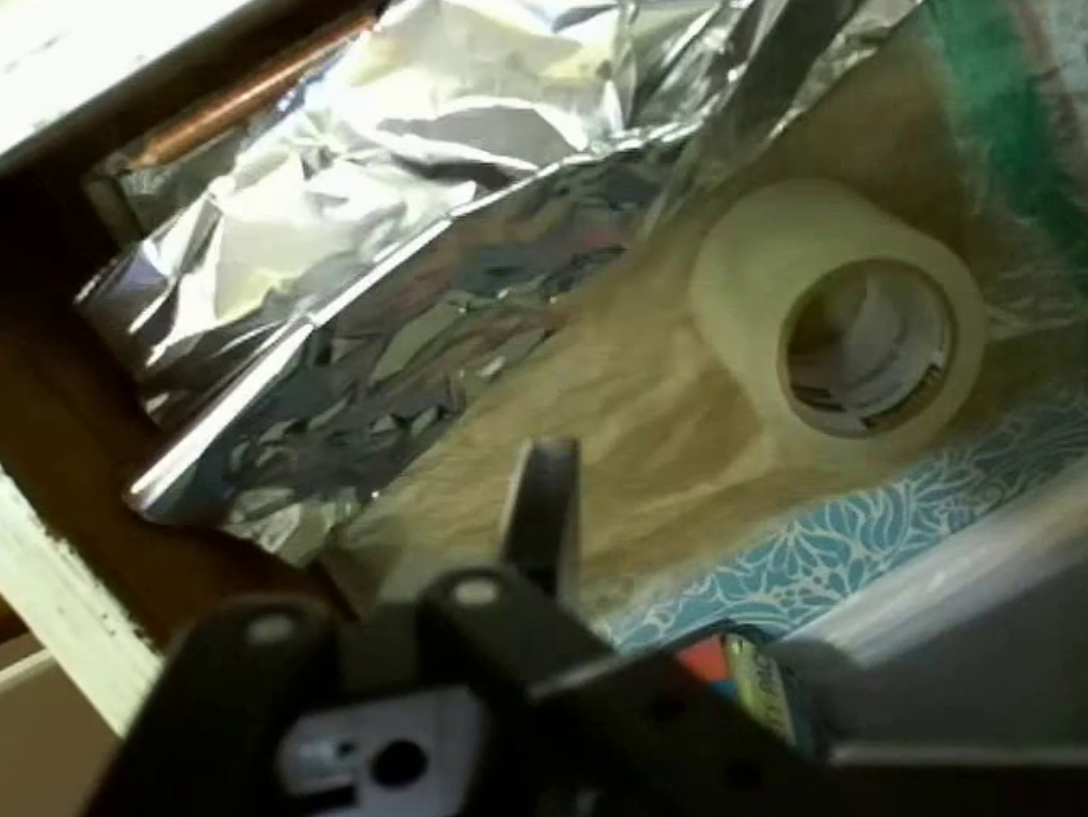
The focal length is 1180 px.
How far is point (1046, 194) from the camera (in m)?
0.308
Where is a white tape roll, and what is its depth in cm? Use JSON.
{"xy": [782, 314], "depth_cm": 26.7}
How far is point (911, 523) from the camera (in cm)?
33.6
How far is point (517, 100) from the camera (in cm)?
27.1
